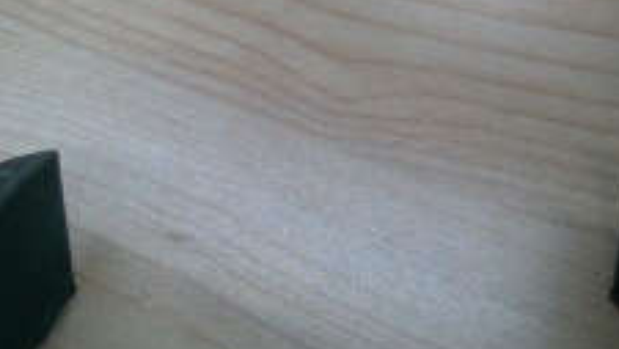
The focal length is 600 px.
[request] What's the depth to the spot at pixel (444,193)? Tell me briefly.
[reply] It's 0.105 m away.
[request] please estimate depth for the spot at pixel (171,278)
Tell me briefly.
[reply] It's roughly 0.098 m from the lens.
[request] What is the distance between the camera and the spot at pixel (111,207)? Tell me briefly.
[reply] Somewhere near 0.103 m.
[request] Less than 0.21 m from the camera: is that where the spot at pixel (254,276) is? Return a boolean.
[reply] true
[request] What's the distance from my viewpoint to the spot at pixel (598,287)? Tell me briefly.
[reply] Estimated at 0.099 m.
